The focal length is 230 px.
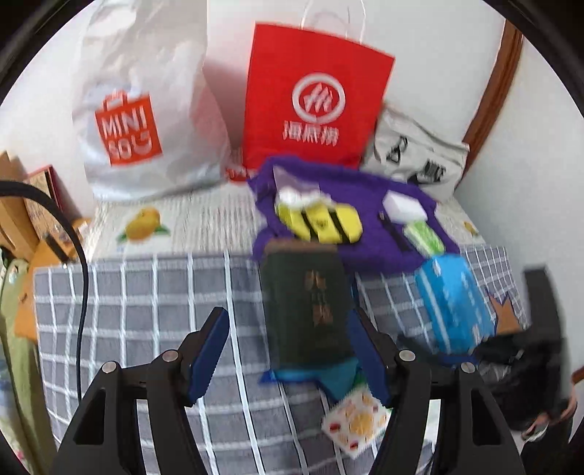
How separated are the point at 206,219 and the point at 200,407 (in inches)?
9.63

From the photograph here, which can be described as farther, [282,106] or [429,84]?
[429,84]

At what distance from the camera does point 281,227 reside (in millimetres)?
262

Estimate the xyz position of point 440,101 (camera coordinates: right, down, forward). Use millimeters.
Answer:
(438, -439, 419)

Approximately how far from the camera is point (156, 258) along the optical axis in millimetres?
228

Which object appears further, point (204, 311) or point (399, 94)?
point (399, 94)

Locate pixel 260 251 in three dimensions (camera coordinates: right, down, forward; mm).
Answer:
(-29, -2, 237)

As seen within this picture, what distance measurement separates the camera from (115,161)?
21.5 cm

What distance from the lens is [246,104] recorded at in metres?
0.292

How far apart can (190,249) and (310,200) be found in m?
0.165

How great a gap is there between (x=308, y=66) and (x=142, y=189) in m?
0.308

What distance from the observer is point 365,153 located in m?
0.422

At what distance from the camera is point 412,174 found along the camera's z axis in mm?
409

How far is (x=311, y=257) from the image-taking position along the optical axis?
219 millimetres

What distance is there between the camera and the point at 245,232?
30.6cm

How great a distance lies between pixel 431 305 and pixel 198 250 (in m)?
0.333

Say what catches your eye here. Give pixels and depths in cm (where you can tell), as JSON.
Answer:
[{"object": "green packet", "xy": [425, 239], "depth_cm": 32.5}, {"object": "dark green box", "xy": [310, 303], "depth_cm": 18.9}, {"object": "red paper bag", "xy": [314, 98], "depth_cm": 28.8}, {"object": "yellow-and-black pouch", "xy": [321, 223], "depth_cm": 30.0}, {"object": "purple fluffy cloth", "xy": [365, 234]}, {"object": "white block", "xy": [405, 206], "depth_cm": 36.3}]

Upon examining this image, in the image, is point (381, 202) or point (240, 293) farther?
point (381, 202)
